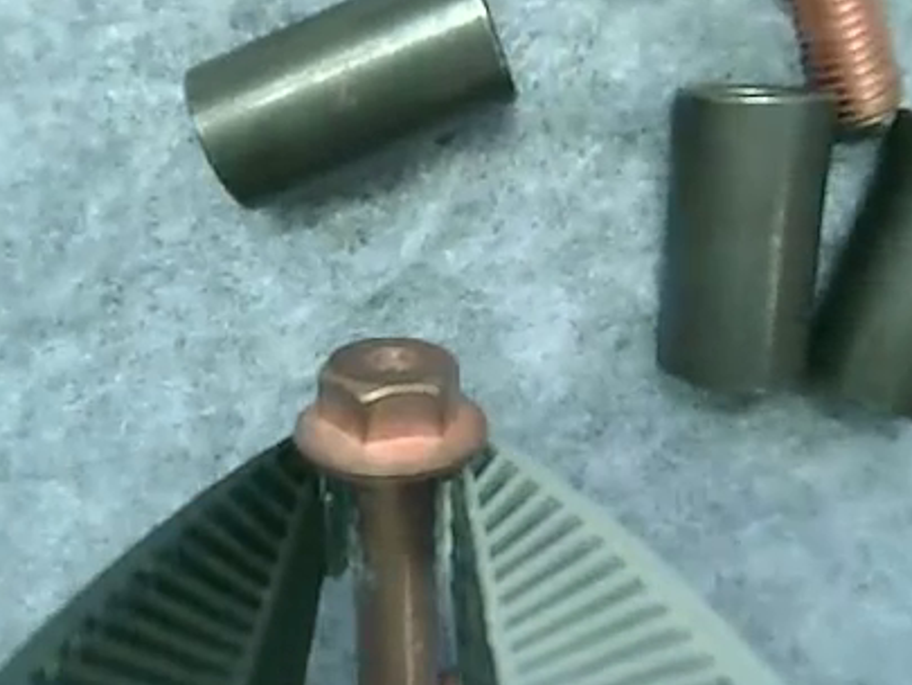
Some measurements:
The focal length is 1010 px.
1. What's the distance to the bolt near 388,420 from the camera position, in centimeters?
The camera is 10.6cm from the bolt near 388,420.
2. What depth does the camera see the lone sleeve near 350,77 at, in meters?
About 0.110m.
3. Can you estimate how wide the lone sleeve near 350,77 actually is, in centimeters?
That'd be about 1.6cm.
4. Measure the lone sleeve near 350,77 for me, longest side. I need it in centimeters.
Estimated 3.4cm.
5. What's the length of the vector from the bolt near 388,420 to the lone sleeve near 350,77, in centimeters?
Estimated: 3.7cm.
